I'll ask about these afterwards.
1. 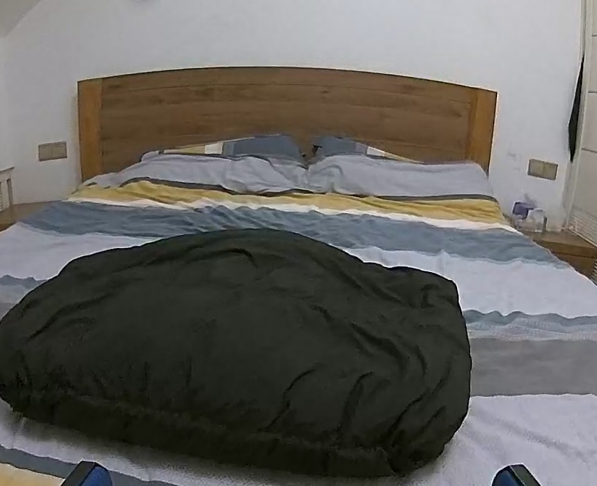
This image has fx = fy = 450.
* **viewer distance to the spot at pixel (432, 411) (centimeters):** 36.1
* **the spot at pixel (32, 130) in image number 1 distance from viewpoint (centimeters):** 193.4
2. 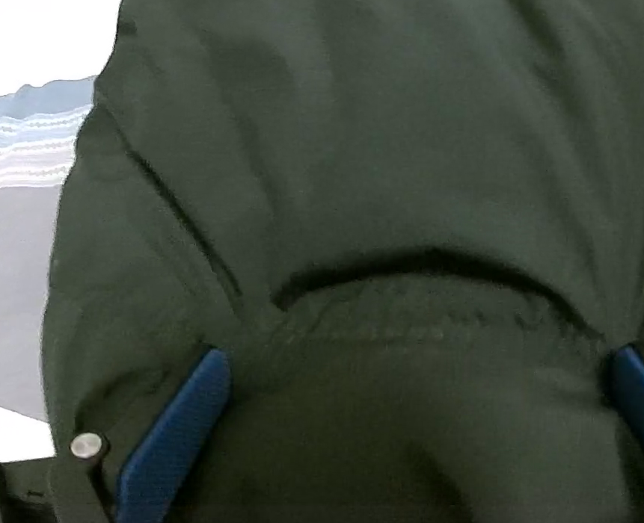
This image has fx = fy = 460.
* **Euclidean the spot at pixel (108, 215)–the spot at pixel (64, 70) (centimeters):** 31.1
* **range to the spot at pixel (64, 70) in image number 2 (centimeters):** 34.5
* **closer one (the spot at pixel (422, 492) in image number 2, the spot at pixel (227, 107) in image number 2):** spot at pixel (422, 492) in image number 2
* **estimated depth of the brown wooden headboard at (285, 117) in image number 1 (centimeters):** 187.3
